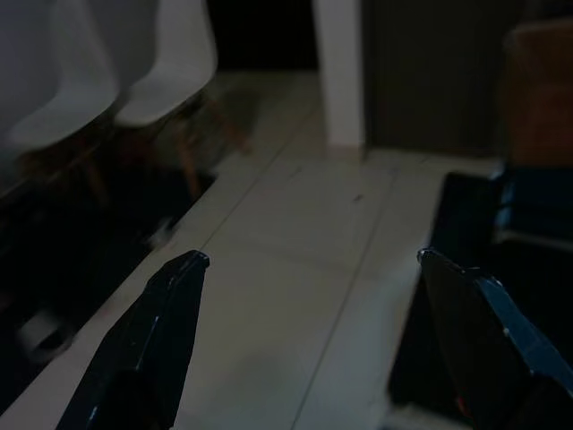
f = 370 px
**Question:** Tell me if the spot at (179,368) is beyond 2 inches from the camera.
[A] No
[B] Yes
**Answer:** B

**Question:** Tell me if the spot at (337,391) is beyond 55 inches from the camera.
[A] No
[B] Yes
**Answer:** A

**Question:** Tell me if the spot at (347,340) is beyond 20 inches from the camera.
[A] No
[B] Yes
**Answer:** B

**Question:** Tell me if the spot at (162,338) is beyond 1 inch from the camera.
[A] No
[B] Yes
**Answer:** B

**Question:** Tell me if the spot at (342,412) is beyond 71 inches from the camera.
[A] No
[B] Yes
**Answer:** A

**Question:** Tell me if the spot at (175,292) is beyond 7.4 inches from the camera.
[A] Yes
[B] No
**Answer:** B

